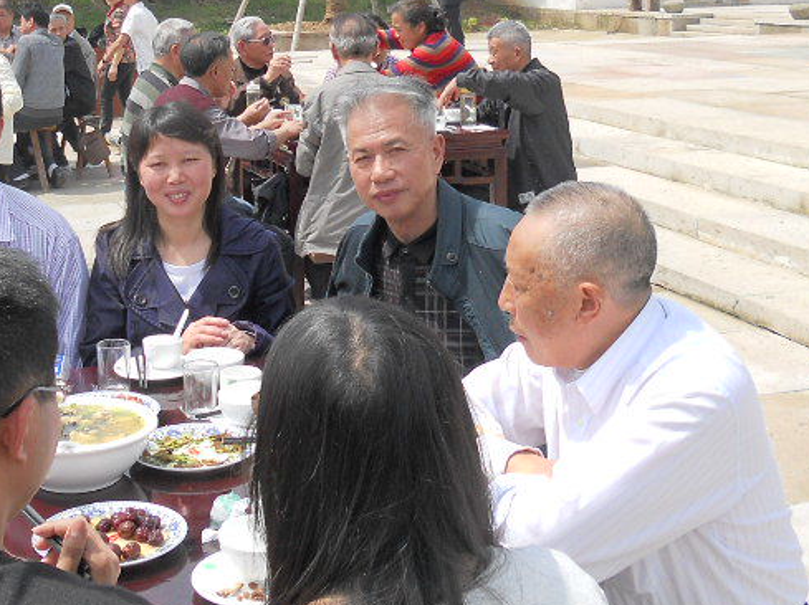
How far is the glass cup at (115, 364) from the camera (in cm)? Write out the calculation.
Edges: (113, 339), (113, 388)
Actual size ≈ 9.5 cm
Apparent size = 388 − 339 = 49 px
Focal length ≈ 1320 px
Depth = focal length × actual size ÷ apparent size = 1320 × 9.5 ÷ 49 = 255.9 cm
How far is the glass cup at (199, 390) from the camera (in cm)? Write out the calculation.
Edges: (202, 356), (196, 418)
Actual size ≈ 11.2 cm
Apparent size = √((202 − 196)² + (418 − 356)²) = 62 px
Depth = focal length × actual size ÷ apparent size = 1320 × 11.2 ÷ 62 = 238.5 cm
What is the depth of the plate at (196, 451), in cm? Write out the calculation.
Edges: (145, 447), (252, 447)
Actual size ≈ 17.3 cm
Apparent size = 252 − 145 = 107 px
Depth = focal length × actual size ÷ apparent size = 1320 × 17.3 ÷ 107 = 213.4 cm
